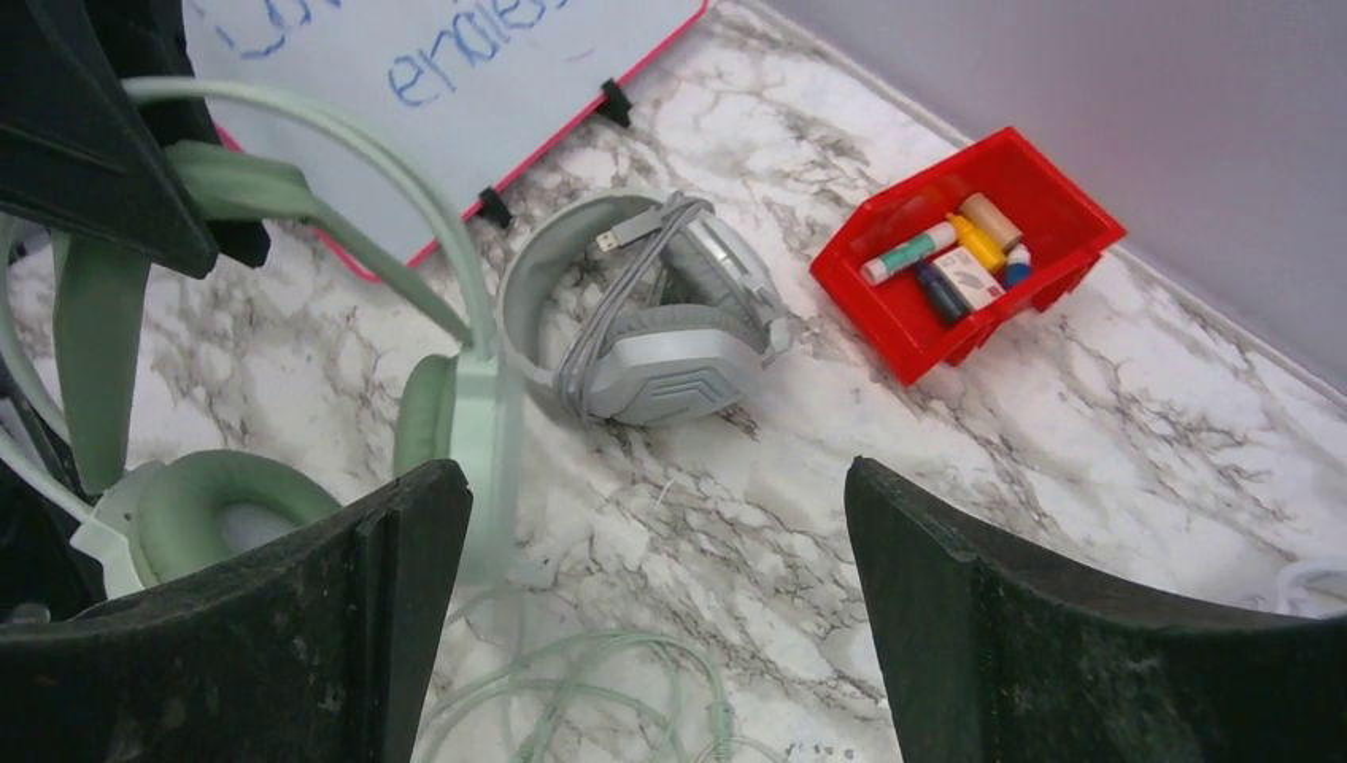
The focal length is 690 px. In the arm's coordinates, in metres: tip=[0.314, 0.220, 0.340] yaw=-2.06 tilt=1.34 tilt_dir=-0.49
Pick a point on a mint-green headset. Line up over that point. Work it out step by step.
Mint-green headset: at (151, 533)
Spot straight below the gripper: (680, 646)
Gap right in the image ≈ -0.161 m
Gap up in the image ≈ 0.006 m
Image right, in the arm's axes = (cos(yaw), sin(yaw)) = (cos(-2.06), sin(-2.06)) = (-0.470, -0.883)
Image up, in the arm's axes = (-sin(yaw), cos(yaw)) = (0.883, -0.470)
Move = gap right · image right + gap up · image up = -0.161 · (-0.470, -0.883) + 0.006 · (0.883, -0.470) = (0.081, 0.139) m
New position = tip + move = (0.314, 0.220) + (0.081, 0.139) = (0.395, 0.359) m
Length of the move = √(0.081² + 0.139²) = 0.161 m
Lined up to begin with (within 0.02 m)? 0.161 ≥ 0.02, so no
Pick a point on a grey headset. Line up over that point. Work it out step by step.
Grey headset: at (661, 364)
Spot straight below the gripper: (680, 646)
Gap right in the image ≈ -0.009 m
Gap up in the image ≈ 0.153 m
Image right, in the arm's axes = (cos(yaw), sin(yaw)) = (cos(-2.06), sin(-2.06)) = (-0.470, -0.883)
Image up, in the arm's axes = (-sin(yaw), cos(yaw)) = (0.883, -0.470)
Move = gap right · image right + gap up · image up = -0.009 · (-0.470, -0.883) + 0.153 · (0.883, -0.470) = (0.139, -0.064) m
New position = tip + move = (0.314, 0.220) + (0.139, -0.064) = (0.453, 0.156) m
Length of the move = √(0.139² + (-0.064)²) = 0.153 m
Lined up to begin with (within 0.02 m)? 0.153 ≥ 0.02, so no
